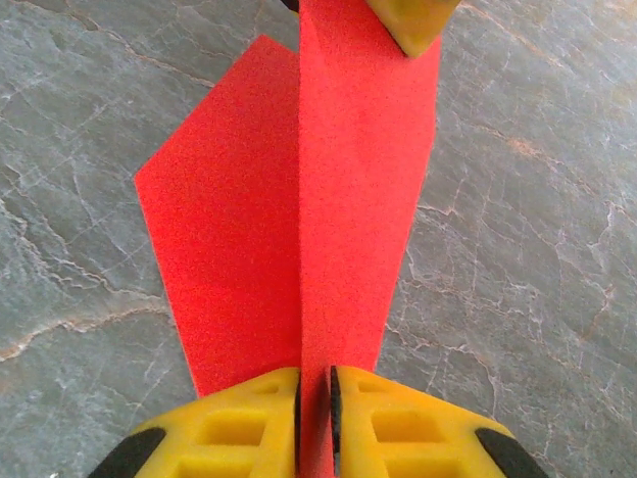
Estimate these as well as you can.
What is the depth value of the ridge at x=356, y=198? Give it in metres.
about 0.132 metres
Depth-wise, the point at x=270, y=435 or the point at x=25, y=77: which comes first?
the point at x=270, y=435
I want to know how far the point at x=326, y=287 is from the camera. Give it in metres.
about 0.116 metres
For this image, is the point at x=148, y=112 less than 0.2 metres away from the camera?
yep
In this picture, how far from the camera is the point at x=378, y=54? Give it in metres.
about 0.122 metres
From the camera, how far is the point at x=460, y=223? Give it in metres.
about 0.173 metres
